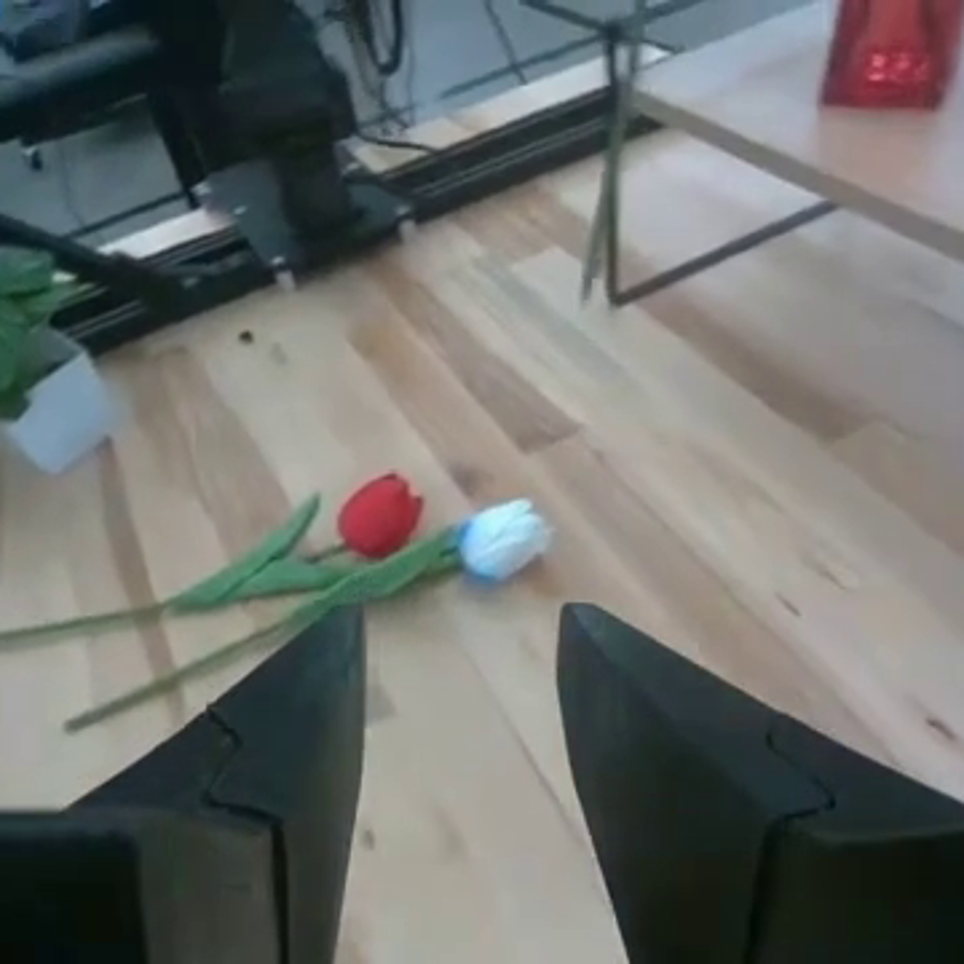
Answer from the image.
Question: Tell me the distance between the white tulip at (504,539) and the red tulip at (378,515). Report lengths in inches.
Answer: 2.7 in

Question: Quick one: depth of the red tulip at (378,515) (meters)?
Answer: 0.455 m

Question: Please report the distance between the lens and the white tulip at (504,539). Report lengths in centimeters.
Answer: 42.4 cm

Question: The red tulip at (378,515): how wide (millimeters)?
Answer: 47 mm

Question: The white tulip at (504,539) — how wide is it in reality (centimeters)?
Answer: 4.6 cm

